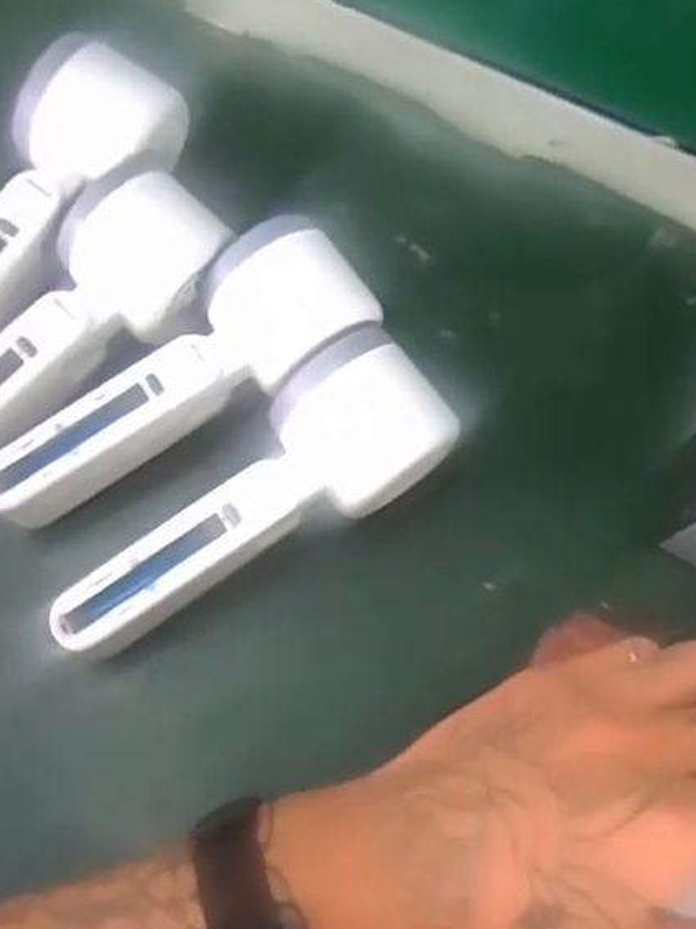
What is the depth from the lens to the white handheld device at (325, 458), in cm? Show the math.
Edge pixels: (67, 654), (431, 383)
True size parallel to the image plane ≈ 17.4 cm
Apparent size = sqrt((431 - 67)^2 + (654 - 383)^2) = 454 px
Focal length ≈ 970 px
Distance from the camera = focal length * true size / apparent size = 970 * 17.4 / 454 = 37.2 cm
